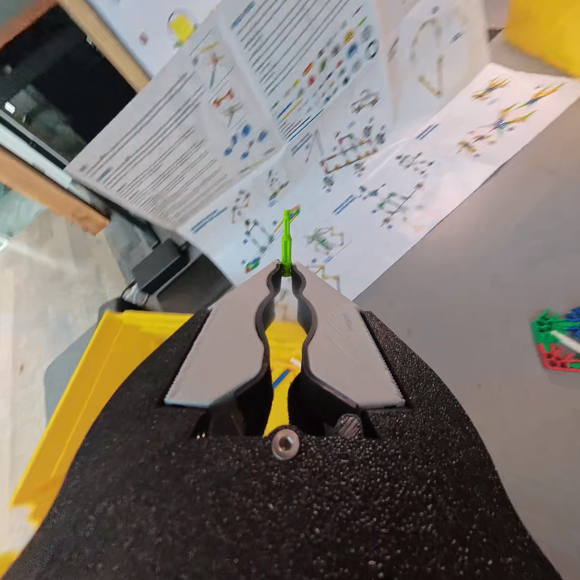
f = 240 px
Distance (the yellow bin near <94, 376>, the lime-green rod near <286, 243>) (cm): 32.7
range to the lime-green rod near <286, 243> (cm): 14.1
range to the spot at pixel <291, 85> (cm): 27.9
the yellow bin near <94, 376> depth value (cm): 30.8
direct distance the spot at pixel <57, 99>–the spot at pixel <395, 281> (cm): 172.4
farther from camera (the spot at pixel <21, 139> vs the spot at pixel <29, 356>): spot at pixel <29, 356>
